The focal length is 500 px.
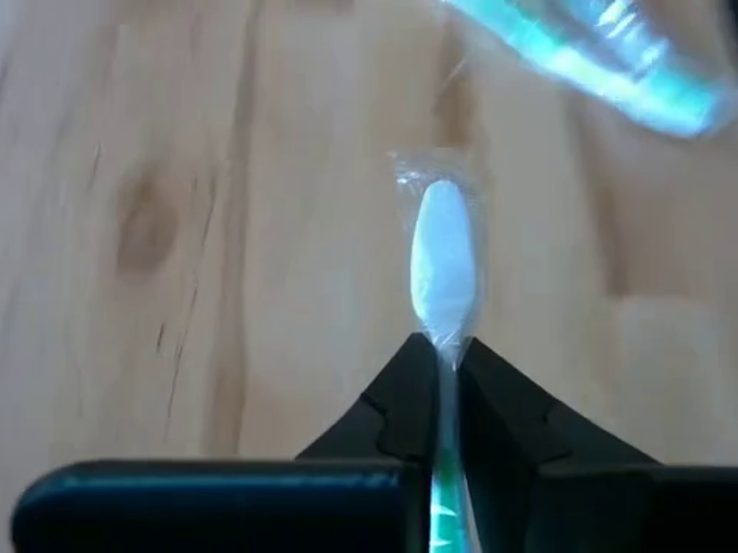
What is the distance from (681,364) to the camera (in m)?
0.17

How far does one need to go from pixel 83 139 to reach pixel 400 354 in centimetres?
14.0

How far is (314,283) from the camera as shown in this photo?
16.2cm

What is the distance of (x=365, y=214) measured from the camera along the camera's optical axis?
173 mm

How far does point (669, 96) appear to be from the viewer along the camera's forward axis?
19.9 centimetres

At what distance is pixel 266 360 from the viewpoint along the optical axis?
0.497ft

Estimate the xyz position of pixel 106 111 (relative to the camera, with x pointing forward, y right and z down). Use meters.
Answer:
(0.176, -0.090, -0.057)

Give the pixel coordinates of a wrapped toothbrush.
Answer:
(443, 277)

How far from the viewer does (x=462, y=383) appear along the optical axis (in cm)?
8.6

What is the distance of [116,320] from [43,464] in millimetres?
42

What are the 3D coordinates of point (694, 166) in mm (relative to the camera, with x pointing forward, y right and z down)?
(200, 137, -46)

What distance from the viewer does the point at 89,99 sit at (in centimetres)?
17.6

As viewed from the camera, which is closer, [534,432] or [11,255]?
[534,432]

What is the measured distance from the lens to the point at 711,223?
0.19m

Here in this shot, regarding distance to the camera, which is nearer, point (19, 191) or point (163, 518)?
point (163, 518)

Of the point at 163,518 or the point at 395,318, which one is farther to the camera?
the point at 395,318

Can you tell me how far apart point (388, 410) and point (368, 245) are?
0.337 ft

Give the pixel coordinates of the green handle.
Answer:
(443,507)

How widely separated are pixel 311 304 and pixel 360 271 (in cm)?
2.0
